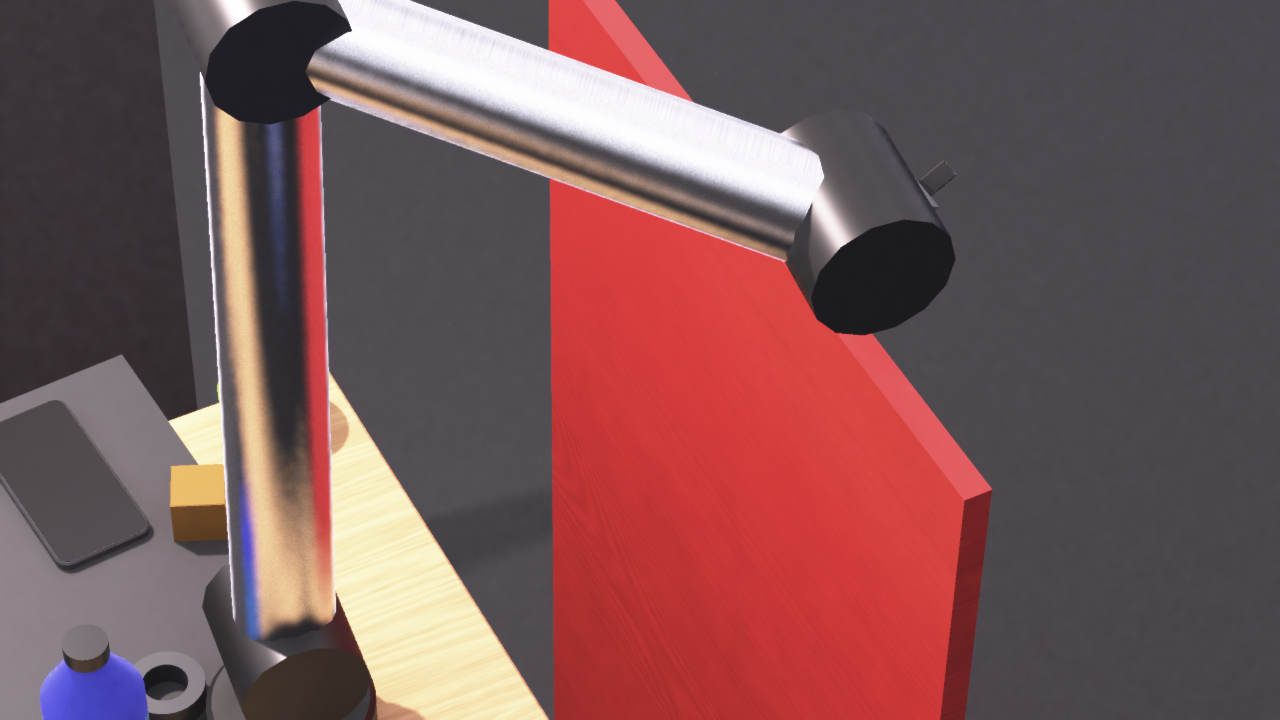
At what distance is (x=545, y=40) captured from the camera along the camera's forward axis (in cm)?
407.5

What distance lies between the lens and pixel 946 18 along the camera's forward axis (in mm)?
4107

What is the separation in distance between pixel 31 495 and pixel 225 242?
56.9 centimetres

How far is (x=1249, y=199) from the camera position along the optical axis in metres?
3.919

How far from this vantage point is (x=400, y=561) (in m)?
2.741

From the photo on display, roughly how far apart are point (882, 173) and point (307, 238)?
0.351 metres

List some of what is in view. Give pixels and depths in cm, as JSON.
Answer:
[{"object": "phone", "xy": [66, 486], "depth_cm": 277.5}]

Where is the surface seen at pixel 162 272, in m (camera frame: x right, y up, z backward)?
(-0.404, 0.074, -3.231)

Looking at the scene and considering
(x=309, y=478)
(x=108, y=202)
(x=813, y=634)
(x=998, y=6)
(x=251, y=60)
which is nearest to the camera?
(x=251, y=60)

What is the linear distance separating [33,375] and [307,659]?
2.658ft

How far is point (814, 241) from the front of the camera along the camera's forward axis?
7.055ft

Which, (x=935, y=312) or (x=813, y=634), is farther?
(x=935, y=312)

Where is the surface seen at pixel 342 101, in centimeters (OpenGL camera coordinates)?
(-16.9, 14.7, -216.2)

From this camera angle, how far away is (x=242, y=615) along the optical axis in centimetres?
251.2

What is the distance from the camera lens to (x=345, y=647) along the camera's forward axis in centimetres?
251.8

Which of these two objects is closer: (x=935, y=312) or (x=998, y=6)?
(x=935, y=312)

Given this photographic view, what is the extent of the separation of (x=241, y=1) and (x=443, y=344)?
166.7cm

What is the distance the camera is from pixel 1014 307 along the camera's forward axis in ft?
12.496
